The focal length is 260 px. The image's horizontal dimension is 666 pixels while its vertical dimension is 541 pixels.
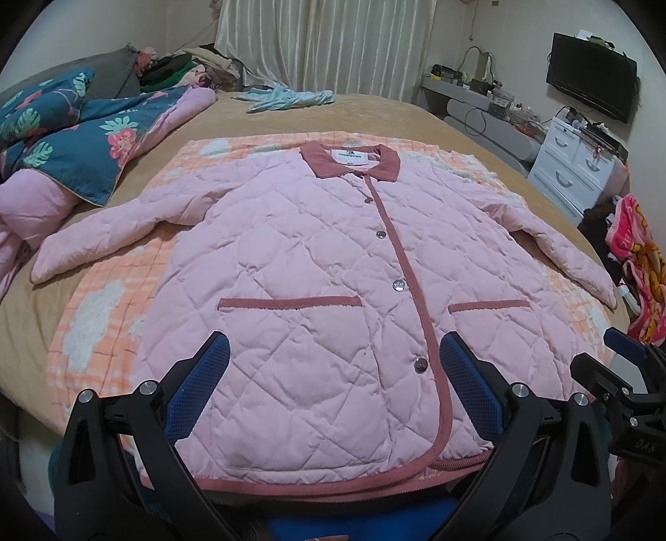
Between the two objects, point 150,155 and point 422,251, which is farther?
point 150,155

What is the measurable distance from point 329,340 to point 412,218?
266 mm

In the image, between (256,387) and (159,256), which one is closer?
(256,387)

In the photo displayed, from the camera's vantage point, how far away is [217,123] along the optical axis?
2.742 feet

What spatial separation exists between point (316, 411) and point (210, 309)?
0.462ft

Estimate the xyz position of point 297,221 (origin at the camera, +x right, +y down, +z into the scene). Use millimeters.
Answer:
(-50, -62, 362)

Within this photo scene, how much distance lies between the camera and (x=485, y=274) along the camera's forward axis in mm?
315

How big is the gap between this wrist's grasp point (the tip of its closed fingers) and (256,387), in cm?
11.1

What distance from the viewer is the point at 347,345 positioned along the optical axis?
0.222m

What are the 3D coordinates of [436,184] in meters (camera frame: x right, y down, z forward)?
(0.225, -0.175, 0.503)

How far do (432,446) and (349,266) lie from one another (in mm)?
214

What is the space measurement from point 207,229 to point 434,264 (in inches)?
12.25

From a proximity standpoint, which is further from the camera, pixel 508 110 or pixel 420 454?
pixel 508 110

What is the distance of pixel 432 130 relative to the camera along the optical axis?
98.5 cm

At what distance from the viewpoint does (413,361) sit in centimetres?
22.2

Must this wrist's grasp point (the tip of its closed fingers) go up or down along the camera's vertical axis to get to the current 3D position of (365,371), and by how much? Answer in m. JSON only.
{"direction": "down", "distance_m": 0.059}

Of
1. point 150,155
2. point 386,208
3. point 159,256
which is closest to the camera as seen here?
point 159,256

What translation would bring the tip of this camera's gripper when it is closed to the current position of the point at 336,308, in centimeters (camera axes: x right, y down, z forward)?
(0.4, 0.7, 11.6)

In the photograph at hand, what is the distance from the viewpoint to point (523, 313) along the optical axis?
26.4cm

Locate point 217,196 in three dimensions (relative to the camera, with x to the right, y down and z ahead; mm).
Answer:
(-193, -115, 390)

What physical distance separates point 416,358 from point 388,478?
0.118 metres

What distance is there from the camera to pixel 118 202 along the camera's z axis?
0.438 metres

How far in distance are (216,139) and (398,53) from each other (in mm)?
2537

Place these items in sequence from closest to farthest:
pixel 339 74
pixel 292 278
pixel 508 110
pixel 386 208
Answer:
pixel 292 278, pixel 386 208, pixel 508 110, pixel 339 74

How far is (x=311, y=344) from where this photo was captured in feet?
0.714

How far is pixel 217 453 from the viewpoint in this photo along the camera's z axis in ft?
0.495

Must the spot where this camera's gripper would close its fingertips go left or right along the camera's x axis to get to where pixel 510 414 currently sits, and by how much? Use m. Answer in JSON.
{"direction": "right", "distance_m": 0.054}
